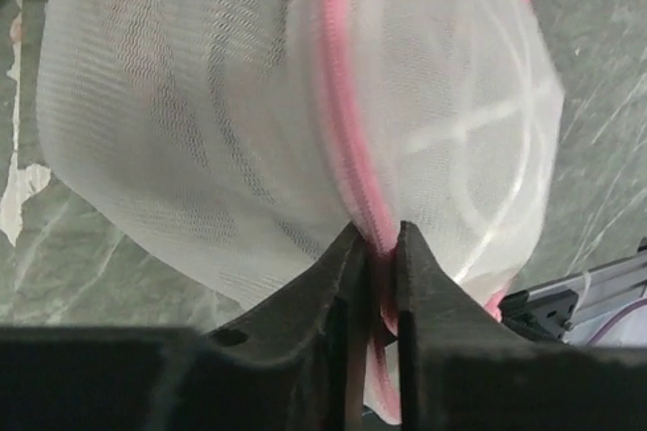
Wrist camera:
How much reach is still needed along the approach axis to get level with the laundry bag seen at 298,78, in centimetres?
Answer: 1.8
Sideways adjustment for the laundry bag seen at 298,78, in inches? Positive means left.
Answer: 0.8
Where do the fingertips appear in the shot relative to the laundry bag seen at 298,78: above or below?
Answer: below
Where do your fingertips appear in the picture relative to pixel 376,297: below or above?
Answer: above
